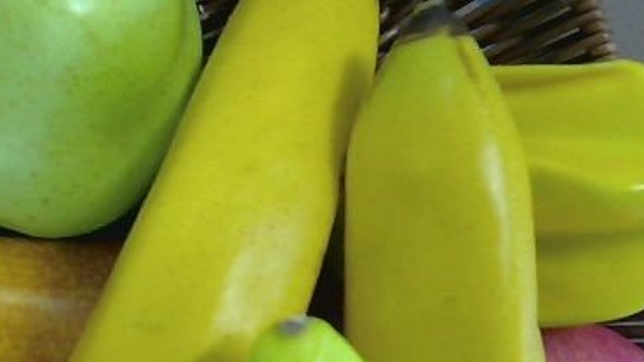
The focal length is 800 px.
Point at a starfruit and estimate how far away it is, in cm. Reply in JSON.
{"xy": [618, 138], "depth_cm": 17.7}
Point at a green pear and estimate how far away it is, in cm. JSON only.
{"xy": [42, 51], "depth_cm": 14.8}
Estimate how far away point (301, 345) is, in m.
0.123
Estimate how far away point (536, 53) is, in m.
0.228
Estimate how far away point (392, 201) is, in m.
0.152
